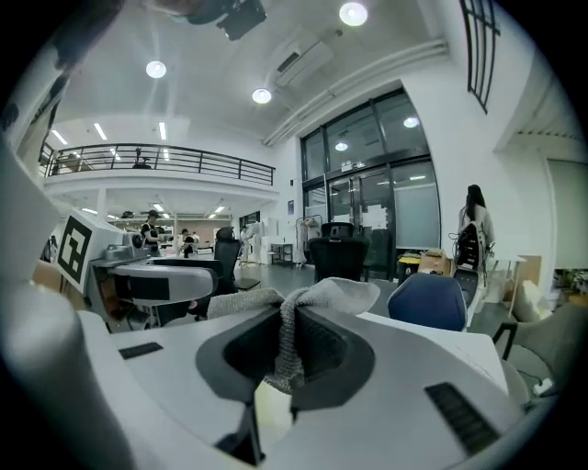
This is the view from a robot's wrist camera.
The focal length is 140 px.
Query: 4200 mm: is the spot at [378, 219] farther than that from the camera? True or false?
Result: false
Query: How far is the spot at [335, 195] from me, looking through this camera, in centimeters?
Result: 347.3 cm
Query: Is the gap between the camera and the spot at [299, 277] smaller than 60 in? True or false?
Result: false
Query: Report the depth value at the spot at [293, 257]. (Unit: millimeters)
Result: 4257 mm
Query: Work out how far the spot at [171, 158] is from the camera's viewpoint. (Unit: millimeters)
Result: 2824 mm
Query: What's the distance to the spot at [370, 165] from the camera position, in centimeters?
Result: 264.9 cm
